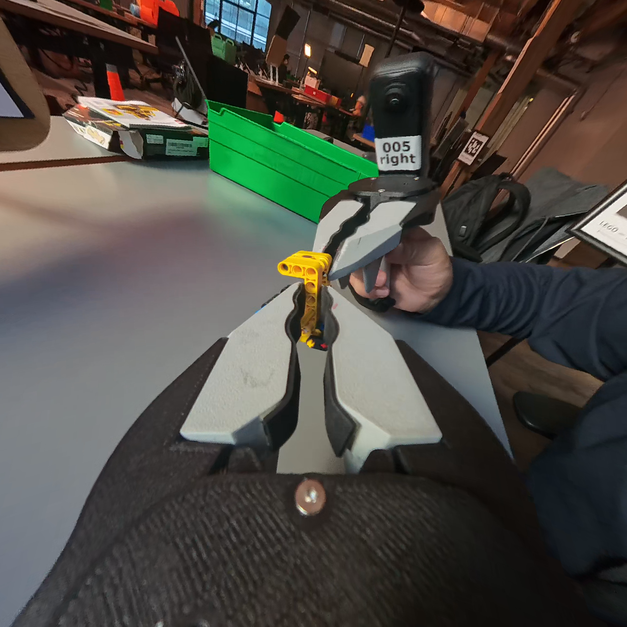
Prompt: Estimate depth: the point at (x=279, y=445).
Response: 76 mm

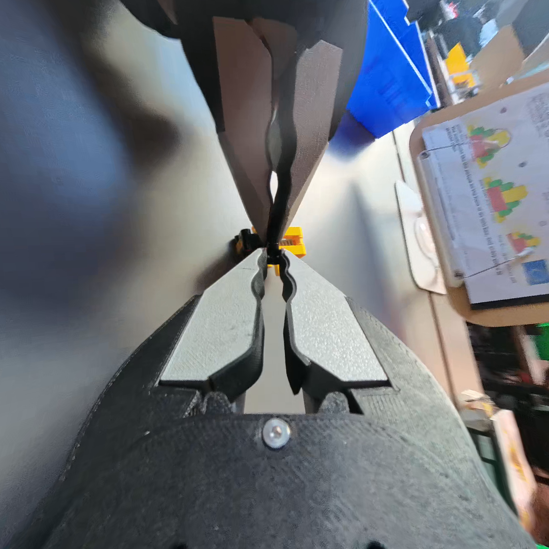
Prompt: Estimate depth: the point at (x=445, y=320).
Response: 460 mm

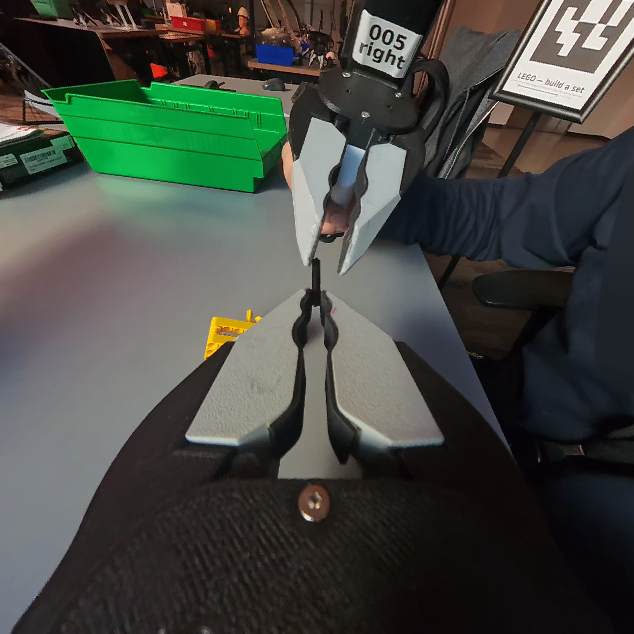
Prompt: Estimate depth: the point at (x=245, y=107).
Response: 508 mm

